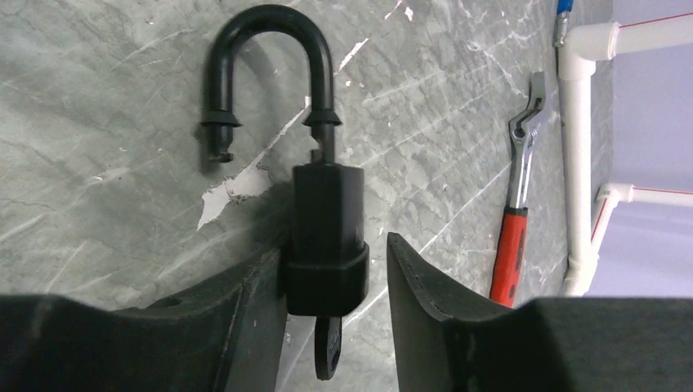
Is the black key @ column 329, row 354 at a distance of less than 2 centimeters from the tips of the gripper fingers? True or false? false
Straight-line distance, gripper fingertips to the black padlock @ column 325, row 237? 3.4 centimeters
